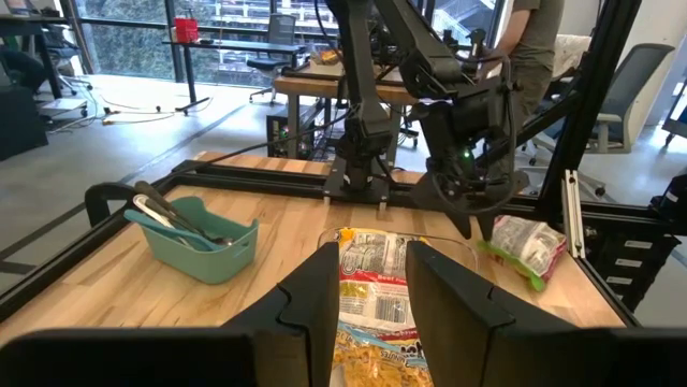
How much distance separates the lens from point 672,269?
6.179ft

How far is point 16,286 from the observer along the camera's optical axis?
1.328ft

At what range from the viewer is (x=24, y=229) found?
1.938 m

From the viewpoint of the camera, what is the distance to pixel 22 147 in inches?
112.59

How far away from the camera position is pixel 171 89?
15.108 ft

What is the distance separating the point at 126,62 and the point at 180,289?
534.3 centimetres

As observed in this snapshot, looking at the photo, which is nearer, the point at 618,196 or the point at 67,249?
the point at 67,249

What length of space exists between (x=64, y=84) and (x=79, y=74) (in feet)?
1.802

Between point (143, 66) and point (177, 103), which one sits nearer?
point (177, 103)

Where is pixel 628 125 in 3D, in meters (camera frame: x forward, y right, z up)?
(2.317, 1.908, 0.484)

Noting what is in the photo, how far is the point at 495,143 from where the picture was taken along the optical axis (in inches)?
17.35

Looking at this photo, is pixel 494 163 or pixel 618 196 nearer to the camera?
pixel 494 163

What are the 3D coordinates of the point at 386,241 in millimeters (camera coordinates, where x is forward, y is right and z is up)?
(363, 43, -46)

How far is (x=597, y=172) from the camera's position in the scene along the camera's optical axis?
2.984 m

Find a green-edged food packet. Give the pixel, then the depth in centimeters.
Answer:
[526, 245], 49.6 centimeters

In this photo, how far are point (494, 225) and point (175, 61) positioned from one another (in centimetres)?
502.0

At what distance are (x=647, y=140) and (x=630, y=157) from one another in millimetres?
437

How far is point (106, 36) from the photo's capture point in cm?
448.3

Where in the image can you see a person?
(531,54)
